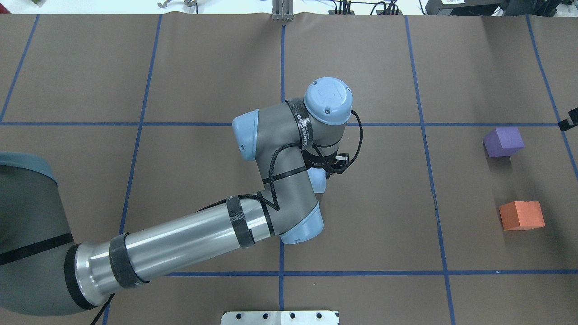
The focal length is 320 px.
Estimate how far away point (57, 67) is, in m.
0.950
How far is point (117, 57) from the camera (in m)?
0.976
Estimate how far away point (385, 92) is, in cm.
94.1
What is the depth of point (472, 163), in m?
0.863
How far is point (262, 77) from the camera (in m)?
0.954
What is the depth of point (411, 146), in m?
0.880
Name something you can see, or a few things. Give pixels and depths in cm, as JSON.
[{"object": "purple foam block", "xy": [501, 141], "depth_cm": 82.2}, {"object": "aluminium frame post", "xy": [282, 10], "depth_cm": 99.0}]
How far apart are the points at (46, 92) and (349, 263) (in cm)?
98.4
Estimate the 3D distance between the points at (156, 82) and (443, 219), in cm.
88.7
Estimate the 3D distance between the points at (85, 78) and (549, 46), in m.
1.451
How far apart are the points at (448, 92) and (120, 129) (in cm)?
95.8
